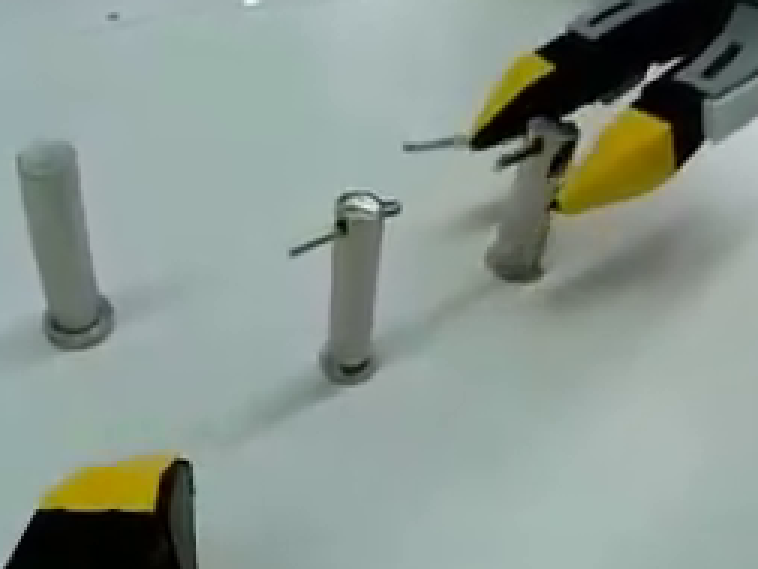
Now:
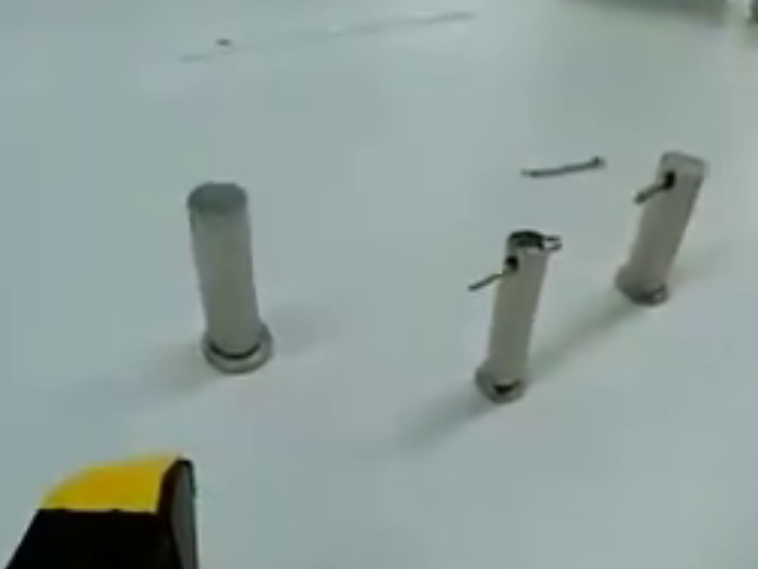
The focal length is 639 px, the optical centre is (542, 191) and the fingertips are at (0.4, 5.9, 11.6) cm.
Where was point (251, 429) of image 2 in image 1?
[88, 408]
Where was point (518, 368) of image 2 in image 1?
[365, 347]
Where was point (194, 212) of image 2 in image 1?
[23, 177]
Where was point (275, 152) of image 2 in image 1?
[147, 126]
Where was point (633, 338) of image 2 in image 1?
[502, 316]
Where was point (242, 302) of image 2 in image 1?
[78, 274]
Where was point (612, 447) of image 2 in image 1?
[470, 435]
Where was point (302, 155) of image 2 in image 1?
[174, 128]
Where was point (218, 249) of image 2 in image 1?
[49, 217]
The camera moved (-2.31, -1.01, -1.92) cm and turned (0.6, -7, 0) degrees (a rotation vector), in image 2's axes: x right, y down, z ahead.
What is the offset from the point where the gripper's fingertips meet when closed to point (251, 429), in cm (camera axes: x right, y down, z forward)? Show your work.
Same point in image 1: (88, 408)
Lens distortion: too large to triangulate
Depth by eye: about 17.9 cm
Right of the camera: about -9.3 cm
Down from the camera: about 7.6 cm
From the fingertips = (right, down, depth) - fingertips = (-9.3, 7.6, 17.9) - (0.4, 5.9, 11.6) = (-9.7, 1.7, 6.3) cm
Between the fingers? no
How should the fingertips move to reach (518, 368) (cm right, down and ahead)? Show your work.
Same point in image 1: (365, 347)
Lens distortion: too large to triangulate
Depth by eye: about 21.2 cm
Right of the camera = (x - centre x) * depth / focal length = (518 - 542) * 21.2 / 639 = -0.8 cm
Down from the camera = (y - centre y) * depth / focal length = (368 - 191) * 21.2 / 639 = 5.9 cm
From the fingertips = (right, down, depth) - fingertips = (-0.8, 5.9, 21.2) - (0.4, 5.9, 11.6) = (-1.2, 0.0, 9.6) cm
Between the fingers? no
